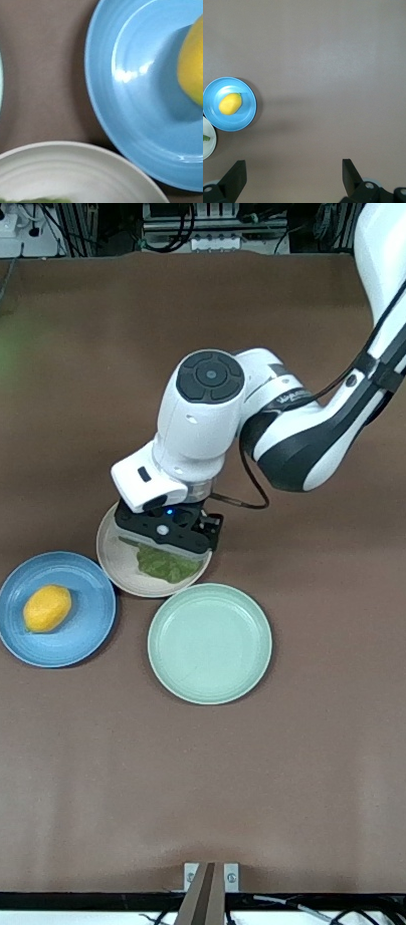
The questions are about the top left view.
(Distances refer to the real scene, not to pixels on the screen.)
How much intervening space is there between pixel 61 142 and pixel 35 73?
64mm

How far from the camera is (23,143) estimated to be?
0.282 m

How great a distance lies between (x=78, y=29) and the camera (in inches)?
12.19

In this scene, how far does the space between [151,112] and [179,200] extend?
7.7 centimetres

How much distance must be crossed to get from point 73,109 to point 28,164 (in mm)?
59

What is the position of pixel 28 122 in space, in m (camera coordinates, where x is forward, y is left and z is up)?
(0.286, 0.057, -0.017)

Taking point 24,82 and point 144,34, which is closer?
point 24,82

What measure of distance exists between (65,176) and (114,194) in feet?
0.136

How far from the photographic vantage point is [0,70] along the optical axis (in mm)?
255

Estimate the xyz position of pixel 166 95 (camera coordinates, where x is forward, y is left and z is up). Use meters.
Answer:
(0.318, -0.053, 0.004)

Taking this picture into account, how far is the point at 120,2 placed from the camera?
30.9 centimetres

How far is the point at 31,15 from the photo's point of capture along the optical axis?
29.9cm

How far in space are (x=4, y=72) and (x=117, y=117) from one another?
0.311 feet

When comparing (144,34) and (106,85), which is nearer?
(106,85)

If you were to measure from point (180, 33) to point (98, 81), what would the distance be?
0.290ft

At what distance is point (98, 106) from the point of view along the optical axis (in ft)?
0.911

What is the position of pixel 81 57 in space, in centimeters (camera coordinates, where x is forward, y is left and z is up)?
(30.7, 1.7, 3.6)

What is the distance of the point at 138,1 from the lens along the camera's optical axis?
0.319 meters

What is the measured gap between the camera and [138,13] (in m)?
0.321

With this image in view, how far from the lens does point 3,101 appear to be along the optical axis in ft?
0.927
